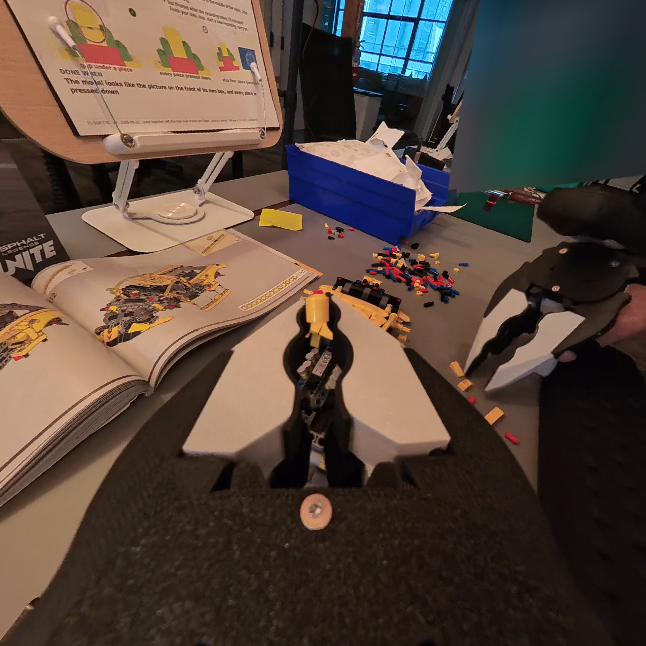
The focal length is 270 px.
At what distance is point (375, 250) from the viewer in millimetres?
482

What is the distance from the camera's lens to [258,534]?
4.7 cm

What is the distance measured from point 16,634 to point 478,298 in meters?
0.480

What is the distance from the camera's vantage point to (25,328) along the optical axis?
0.210m

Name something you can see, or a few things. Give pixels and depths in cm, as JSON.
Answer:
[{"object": "open instruction book", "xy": [157, 304], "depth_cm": 26.3}, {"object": "blue bin", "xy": [349, 195], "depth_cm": 50.5}, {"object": "grey table", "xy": [349, 251], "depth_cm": 46.4}]

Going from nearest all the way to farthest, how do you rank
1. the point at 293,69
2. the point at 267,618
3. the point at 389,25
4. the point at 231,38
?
the point at 267,618, the point at 231,38, the point at 293,69, the point at 389,25

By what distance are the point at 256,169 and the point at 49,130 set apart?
3081 mm

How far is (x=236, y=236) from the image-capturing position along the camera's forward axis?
1.437ft

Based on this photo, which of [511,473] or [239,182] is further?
[239,182]

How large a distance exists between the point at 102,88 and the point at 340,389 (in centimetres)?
38.2

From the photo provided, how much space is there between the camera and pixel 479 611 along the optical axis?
3.9cm

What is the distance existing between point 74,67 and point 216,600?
40.6 cm

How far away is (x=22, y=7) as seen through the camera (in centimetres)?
22.1

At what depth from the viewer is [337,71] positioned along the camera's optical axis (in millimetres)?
1265

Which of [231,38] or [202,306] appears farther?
[231,38]

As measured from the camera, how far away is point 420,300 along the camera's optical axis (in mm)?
388

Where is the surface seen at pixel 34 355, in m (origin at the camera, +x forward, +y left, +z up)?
(0.197, 0.210, -0.023)

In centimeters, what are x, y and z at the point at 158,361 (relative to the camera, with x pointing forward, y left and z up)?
(22.0, 13.3, -3.1)
